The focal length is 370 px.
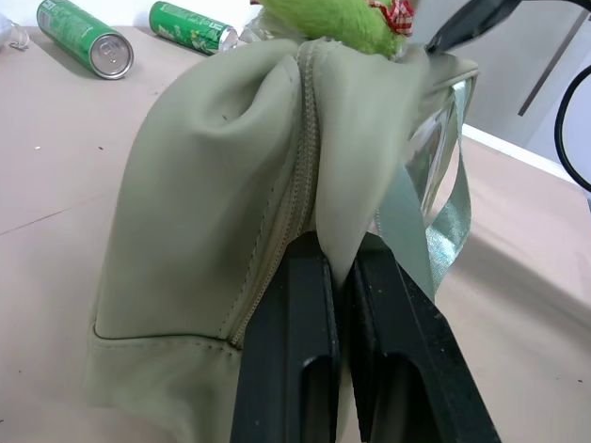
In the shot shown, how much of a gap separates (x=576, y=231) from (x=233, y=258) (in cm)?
50.3

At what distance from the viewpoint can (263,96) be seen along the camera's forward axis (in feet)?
0.28

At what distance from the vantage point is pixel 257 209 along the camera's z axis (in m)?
0.09

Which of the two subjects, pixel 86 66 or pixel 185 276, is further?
pixel 86 66

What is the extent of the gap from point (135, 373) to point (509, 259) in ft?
1.16

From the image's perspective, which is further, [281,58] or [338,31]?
[338,31]

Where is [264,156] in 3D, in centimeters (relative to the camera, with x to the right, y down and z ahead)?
(-0.7, -1.5, 8.5)

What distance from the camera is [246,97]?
9.1cm

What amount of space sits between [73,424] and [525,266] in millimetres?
371

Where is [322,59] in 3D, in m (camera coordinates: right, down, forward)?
(0.007, -0.040, 0.091)

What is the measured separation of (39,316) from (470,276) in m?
0.30

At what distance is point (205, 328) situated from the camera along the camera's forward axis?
0.336 feet

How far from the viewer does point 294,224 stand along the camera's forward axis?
0.09 meters

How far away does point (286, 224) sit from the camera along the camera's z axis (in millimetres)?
92

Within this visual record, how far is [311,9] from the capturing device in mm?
116

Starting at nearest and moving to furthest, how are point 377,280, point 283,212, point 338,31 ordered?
point 377,280
point 283,212
point 338,31

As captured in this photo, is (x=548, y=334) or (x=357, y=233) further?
(x=548, y=334)

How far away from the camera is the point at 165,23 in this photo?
1.948ft

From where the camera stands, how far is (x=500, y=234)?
0.39 meters

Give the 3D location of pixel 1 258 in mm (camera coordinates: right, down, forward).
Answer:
(-161, 20, 202)

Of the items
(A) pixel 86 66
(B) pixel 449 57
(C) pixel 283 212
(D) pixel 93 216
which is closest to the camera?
(C) pixel 283 212
